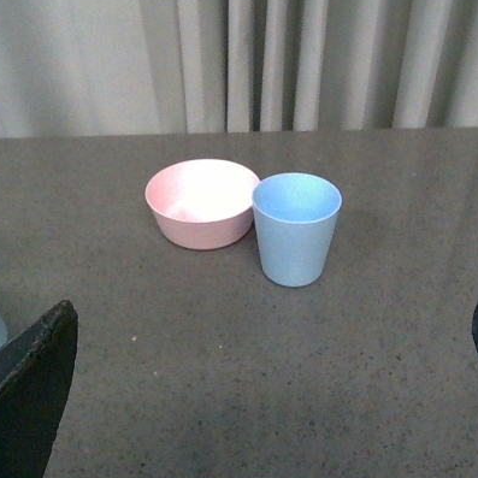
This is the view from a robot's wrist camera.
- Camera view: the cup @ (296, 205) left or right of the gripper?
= right
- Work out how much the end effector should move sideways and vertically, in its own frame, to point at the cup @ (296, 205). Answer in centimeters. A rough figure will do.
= right 5, then down 16
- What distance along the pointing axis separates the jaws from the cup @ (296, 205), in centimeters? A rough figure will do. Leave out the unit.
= 32
